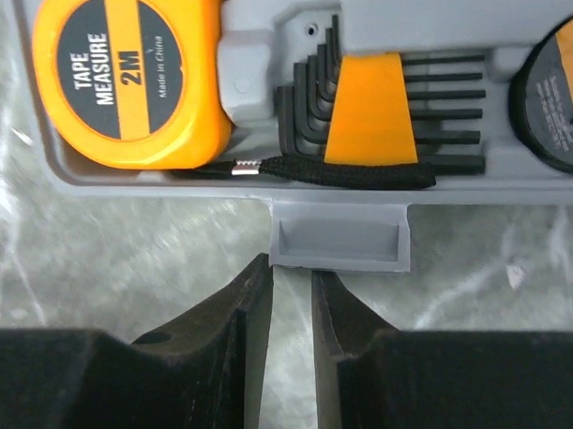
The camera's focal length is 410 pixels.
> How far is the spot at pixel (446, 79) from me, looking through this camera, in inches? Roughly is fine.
approximately 5in
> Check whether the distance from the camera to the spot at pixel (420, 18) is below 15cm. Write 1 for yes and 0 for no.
1
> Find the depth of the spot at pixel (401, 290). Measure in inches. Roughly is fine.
approximately 6in
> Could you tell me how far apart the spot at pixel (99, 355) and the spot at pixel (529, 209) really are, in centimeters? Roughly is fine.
approximately 14cm
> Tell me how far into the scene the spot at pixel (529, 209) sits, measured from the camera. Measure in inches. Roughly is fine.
approximately 5in
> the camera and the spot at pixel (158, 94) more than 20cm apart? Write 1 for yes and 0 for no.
0
